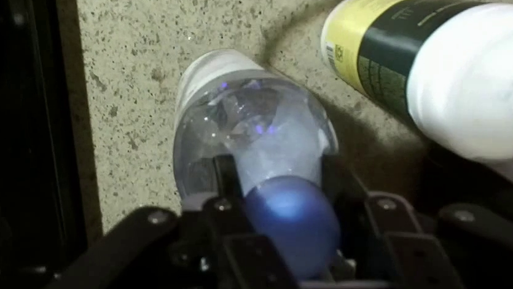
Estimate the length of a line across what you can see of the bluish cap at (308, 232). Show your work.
Actual span ≈ 3.3 cm
Endpoints: (265, 181), (332, 261)
Span in the image = √((332 - 265)² + (261 - 181)²) = 104 px
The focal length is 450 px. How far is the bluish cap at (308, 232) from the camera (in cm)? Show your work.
Depth = focal length · actual span / span in the image = 450 · 3.3 / 104 = 14.3 cm
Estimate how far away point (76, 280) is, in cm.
9.6
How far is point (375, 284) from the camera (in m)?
0.10
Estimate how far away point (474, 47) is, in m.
0.23
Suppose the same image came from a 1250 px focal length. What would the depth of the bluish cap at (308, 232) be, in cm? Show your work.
Depth = focal length · actual span / span in the image = 1250 · 3.3 / 104 = 39.7 cm
